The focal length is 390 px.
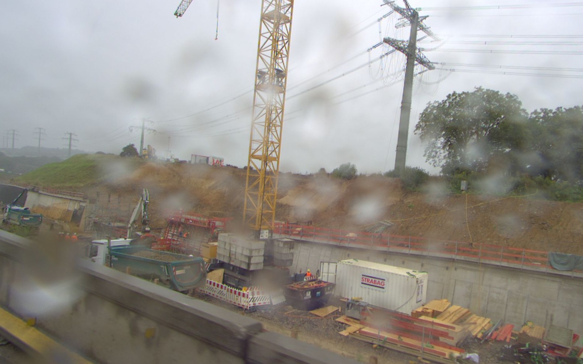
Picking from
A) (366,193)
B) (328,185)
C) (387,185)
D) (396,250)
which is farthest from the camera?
(328,185)

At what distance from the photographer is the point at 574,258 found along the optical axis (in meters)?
24.8

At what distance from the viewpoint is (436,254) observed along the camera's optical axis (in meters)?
30.8

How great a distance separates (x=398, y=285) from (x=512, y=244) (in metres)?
13.4

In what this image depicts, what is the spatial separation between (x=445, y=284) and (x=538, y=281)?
667 cm

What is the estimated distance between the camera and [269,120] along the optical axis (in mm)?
29791

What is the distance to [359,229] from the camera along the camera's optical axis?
133ft

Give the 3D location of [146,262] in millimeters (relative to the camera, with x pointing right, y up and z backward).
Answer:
(-8472, -4585, -23502)

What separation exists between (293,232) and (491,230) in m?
20.5

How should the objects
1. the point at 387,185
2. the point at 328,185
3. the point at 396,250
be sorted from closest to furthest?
the point at 396,250 → the point at 387,185 → the point at 328,185

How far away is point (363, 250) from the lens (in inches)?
1402

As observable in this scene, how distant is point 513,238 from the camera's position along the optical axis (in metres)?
32.1

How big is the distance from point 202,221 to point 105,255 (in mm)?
25738

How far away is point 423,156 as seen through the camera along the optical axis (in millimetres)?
55427

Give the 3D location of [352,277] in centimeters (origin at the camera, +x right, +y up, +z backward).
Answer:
(440, -657, -2737)

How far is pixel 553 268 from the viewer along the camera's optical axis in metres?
25.5

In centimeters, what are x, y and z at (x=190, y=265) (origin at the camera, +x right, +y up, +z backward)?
(-587, -471, -2310)

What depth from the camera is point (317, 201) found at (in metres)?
69.9

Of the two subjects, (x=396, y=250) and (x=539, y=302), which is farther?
(x=396, y=250)

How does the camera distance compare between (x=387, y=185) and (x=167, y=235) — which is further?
(x=387, y=185)

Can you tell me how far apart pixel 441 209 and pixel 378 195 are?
967 inches

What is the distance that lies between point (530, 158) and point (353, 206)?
2863 centimetres
